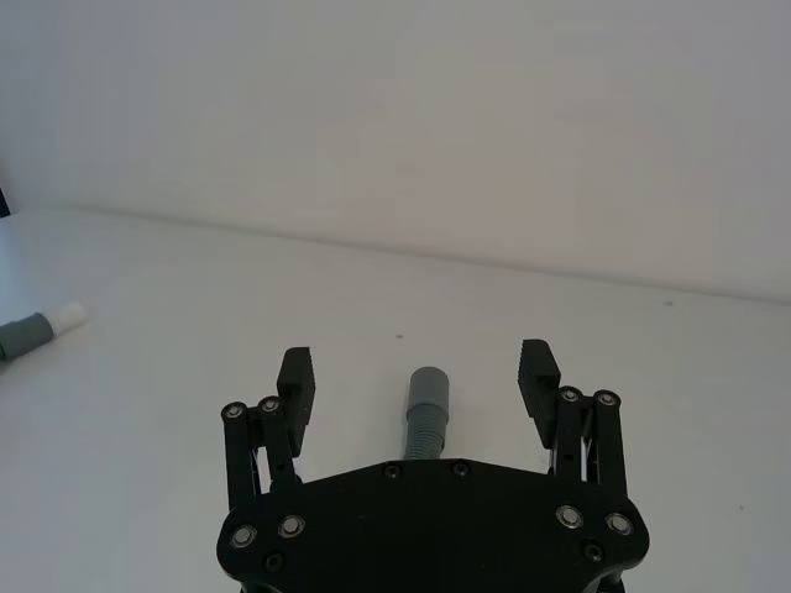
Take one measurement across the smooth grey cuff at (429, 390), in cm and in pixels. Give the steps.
Actual size ≈ 2.6 cm
Opposite edges: (409, 390), (447, 391)
Size in the image = √((447 - 409)² + (391 - 390)²) = 38 px
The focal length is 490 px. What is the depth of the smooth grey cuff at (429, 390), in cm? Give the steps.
Distance from the camera = focal length · actual size / size in the image = 490 · 2.6 / 38 = 33.5 cm
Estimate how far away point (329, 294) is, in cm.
47.3
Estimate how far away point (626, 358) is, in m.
0.409
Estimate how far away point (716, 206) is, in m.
0.452
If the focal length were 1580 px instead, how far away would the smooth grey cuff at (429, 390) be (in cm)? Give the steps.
Distance from the camera = focal length · actual size / size in the image = 1580 · 2.6 / 38 = 108.1 cm
